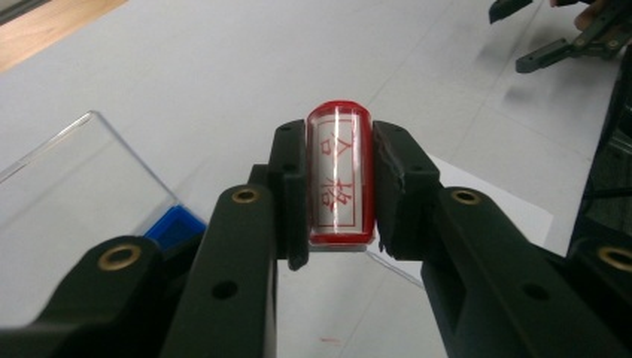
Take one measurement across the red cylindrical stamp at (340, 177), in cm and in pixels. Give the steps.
Real size ≈ 4.6 cm
Edge pixels: (338, 101), (342, 243)
Size in the image = √((342 - 338)² + (243 - 101)²) = 142 px
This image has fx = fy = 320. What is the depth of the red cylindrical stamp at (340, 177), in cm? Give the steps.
Distance from the camera = focal length × real size / size in the image = 320 × 4.6 / 142 = 10.4 cm
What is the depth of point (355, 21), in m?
0.372
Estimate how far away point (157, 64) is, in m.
0.321
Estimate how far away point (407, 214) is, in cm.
8.5
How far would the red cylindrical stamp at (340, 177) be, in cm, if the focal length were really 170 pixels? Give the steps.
Distance from the camera = focal length × real size / size in the image = 170 × 4.6 / 142 = 5.5 cm
